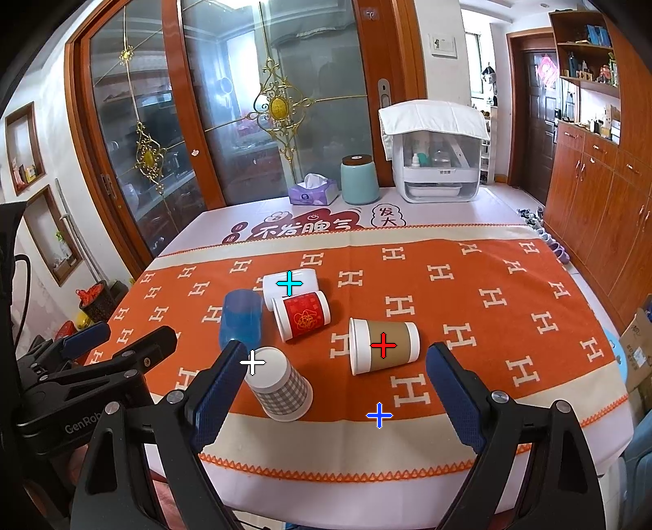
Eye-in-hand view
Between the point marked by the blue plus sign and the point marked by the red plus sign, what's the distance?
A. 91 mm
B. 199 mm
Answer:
A
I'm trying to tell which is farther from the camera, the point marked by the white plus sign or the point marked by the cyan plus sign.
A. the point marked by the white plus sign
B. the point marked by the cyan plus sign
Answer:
B
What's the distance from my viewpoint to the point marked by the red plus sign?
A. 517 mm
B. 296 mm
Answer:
B
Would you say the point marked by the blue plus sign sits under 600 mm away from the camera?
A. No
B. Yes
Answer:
B
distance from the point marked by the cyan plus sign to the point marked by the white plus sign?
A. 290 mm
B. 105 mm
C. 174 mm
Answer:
C
